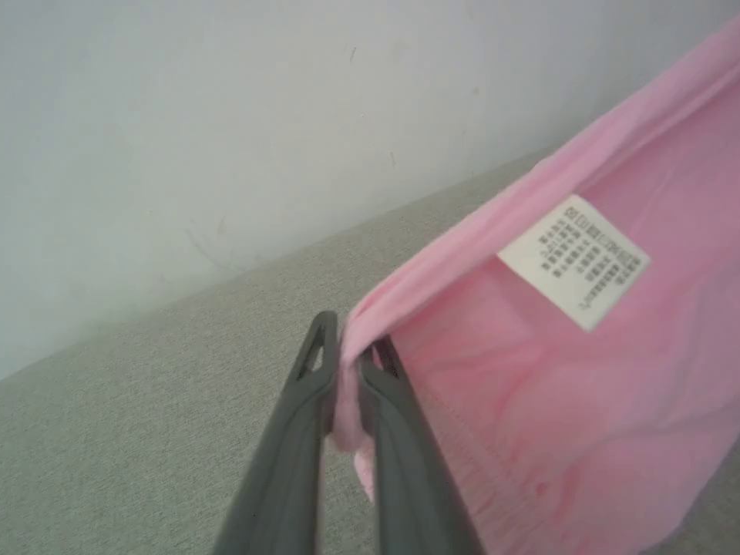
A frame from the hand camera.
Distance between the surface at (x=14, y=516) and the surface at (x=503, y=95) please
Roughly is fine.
570 millimetres
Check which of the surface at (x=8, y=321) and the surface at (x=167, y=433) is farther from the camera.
the surface at (x=8, y=321)
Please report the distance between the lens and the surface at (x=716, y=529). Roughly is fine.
145 millimetres
